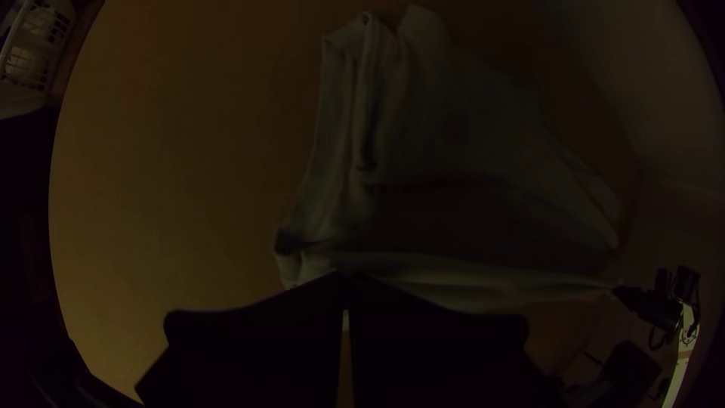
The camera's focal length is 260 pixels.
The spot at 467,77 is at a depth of 19 cm.
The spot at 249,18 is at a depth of 17 cm.
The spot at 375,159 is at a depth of 17 cm.
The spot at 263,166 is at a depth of 19 cm.
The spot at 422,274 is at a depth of 18 cm.
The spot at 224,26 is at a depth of 16 cm.
